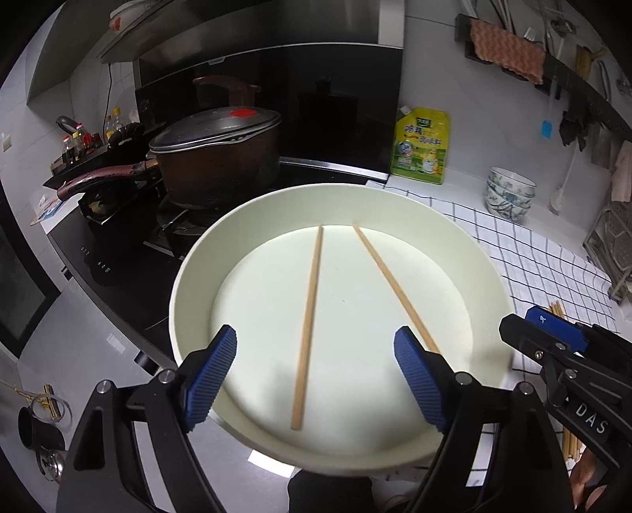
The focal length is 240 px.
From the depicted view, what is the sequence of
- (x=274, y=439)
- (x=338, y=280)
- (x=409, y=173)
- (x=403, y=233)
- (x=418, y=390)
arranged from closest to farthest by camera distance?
(x=418, y=390) < (x=274, y=439) < (x=338, y=280) < (x=403, y=233) < (x=409, y=173)

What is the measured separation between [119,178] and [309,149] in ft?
1.348

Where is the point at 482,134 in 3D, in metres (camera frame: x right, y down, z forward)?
(0.380, -0.296, 0.394)

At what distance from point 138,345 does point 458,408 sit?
0.290 metres

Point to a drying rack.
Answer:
(612, 252)

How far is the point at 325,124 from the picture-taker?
463mm

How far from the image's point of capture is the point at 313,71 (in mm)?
384

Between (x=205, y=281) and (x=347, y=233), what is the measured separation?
0.579 ft

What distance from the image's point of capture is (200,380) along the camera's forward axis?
0.072 metres

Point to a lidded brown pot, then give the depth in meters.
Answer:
(213,158), 0.237 meters

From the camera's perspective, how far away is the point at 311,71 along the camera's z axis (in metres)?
0.385

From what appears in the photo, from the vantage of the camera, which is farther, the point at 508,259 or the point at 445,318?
the point at 508,259

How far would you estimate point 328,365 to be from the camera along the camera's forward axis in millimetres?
184

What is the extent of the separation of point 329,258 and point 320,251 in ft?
0.049

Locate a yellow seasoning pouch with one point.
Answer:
(420,146)

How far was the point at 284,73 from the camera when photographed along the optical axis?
40.3 cm

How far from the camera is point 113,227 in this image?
1.231ft

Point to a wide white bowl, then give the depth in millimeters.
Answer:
(185, 292), 174 millimeters

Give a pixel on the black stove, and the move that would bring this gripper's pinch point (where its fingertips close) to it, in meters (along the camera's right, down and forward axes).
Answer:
(118, 252), offset (-0.343, -0.055, 0.187)

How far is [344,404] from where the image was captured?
0.160m

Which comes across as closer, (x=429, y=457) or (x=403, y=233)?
(x=429, y=457)

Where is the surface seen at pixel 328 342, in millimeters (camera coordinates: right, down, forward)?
(10, 67, 199)
